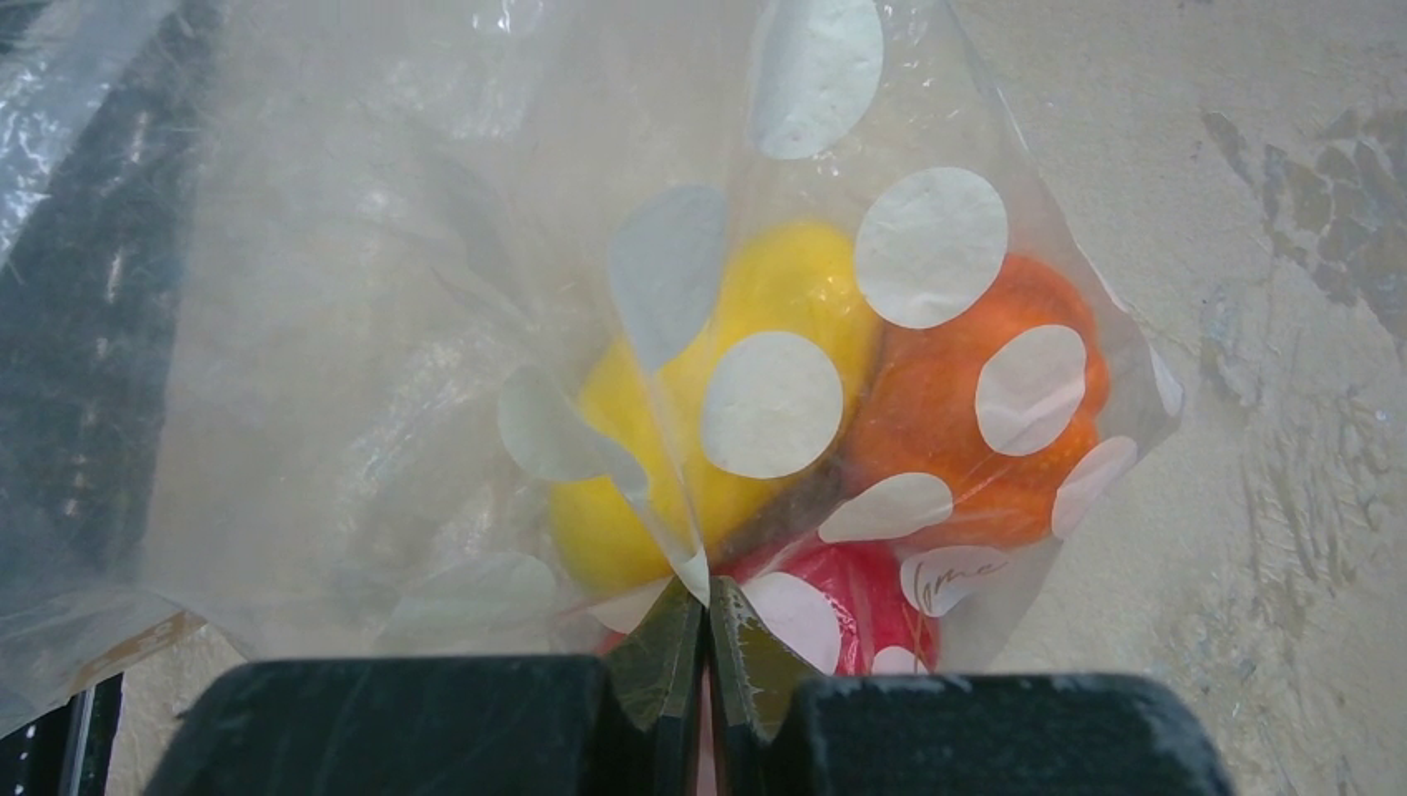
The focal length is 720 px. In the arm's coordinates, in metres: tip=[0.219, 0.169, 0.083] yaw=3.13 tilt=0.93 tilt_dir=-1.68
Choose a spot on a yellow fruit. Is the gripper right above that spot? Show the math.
Yellow fruit: pixel (788, 291)
Spot straight below the gripper: (672, 571)
Offset right in the image ~ 0.017 m
Offset up in the image ~ 0.060 m
Image right, in the arm's axes = (cos(yaw), sin(yaw)) = (cos(3.13), sin(3.13)) = (-1.000, 0.012)
Image up, in the arm's axes = (-sin(yaw), cos(yaw)) = (-0.012, -1.000)
Move = offset right * image right + offset up * image up = 0.017 * (-1.000, 0.012) + 0.060 * (-0.012, -1.000) = (-0.018, -0.060) m
Goal = tip + move = (0.219, 0.169) + (-0.018, -0.060) = (0.201, 0.109) m
Length of the move = sqrt((-0.018)**2 + (-0.060)**2) = 0.063 m
Lined up (within 0.02 m)? 0.063 >= 0.02, so no
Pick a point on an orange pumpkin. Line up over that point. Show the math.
Orange pumpkin: pixel (916, 435)
Spot straight below the gripper: (672, 571)
Offset right in the image ~ 0.044 m
Offset up in the image ~ 0.030 m
Image right, in the arm's axes = (cos(yaw), sin(yaw)) = (cos(3.13), sin(3.13)) = (-1.000, 0.012)
Image up, in the arm's axes = (-sin(yaw), cos(yaw)) = (-0.012, -1.000)
Move = offset right * image right + offset up * image up = 0.044 * (-1.000, 0.012) + 0.030 * (-0.012, -1.000) = (-0.044, -0.029) m
Goal = tip + move = (0.219, 0.169) + (-0.044, -0.029) = (0.175, 0.140) m
Length of the move = sqrt((-0.044)**2 + (-0.029)**2) = 0.053 m
Lined up before the move (within 0.02 m)? 0.053 >= 0.02, so no
